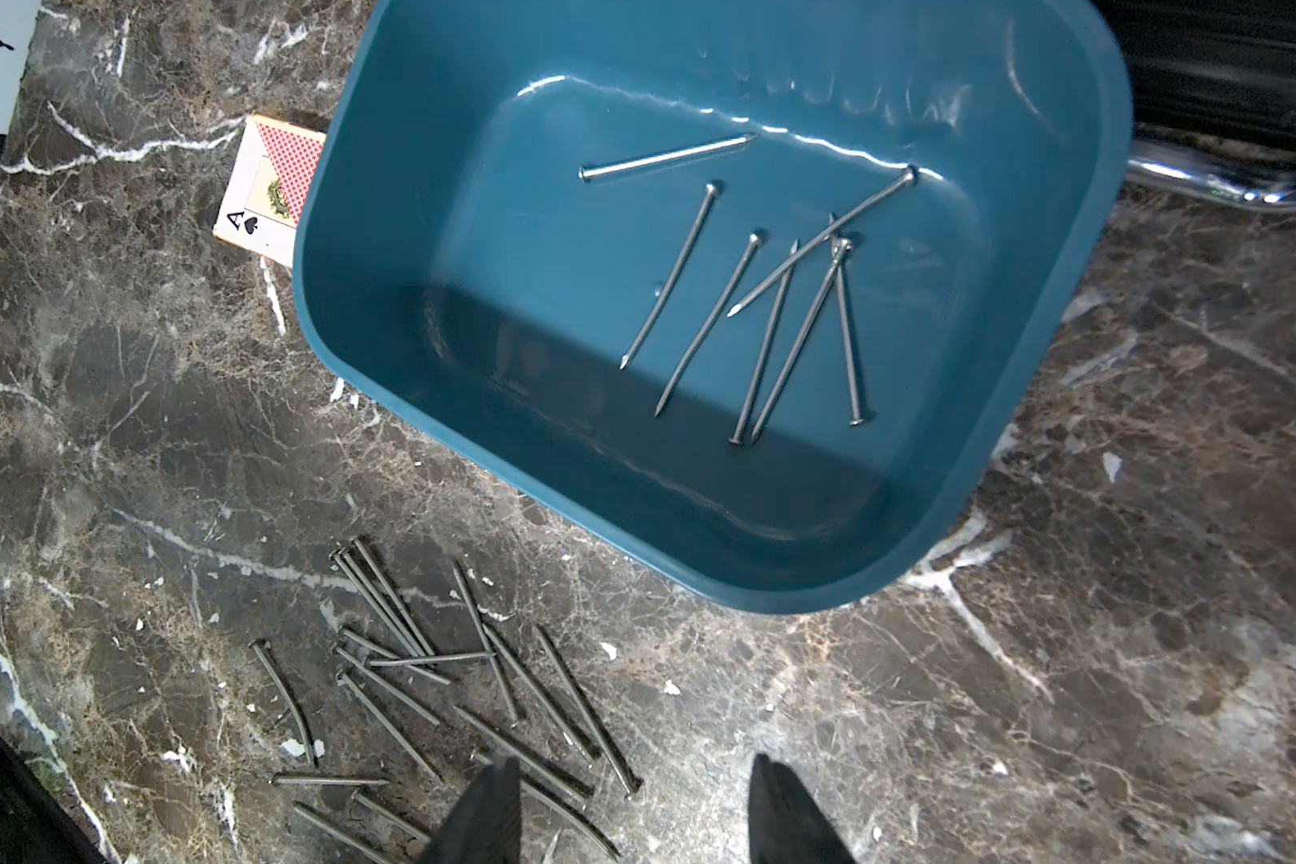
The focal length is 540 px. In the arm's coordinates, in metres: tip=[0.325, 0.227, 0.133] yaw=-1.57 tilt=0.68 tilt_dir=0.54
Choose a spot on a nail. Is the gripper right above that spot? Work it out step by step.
Nail: at (712, 189)
Going straight down, the gripper lands at: (750, 654)
Offset right in the image ≈ -0.010 m
Offset up in the image ≈ 0.168 m
Image right, in the arm's axes = (cos(yaw), sin(yaw)) = (cos(-1.57), sin(-1.57)) = (0.001, -1.000)
Image up, in the arm's axes = (-sin(yaw), cos(yaw)) = (1.000, 0.001)
Move = offset right × image right + offset up × image up = -0.010 × (0.001, -1.000) + 0.168 × (1.000, 0.001) = (0.168, 0.010) m
New position = tip + move = (0.325, 0.227) + (0.168, 0.010) = (0.493, 0.237) m
Length of the move = √(0.168² + 0.010²) = 0.168 m
Lined up (within 0.02 m)? 0.168 ≥ 0.02, so no
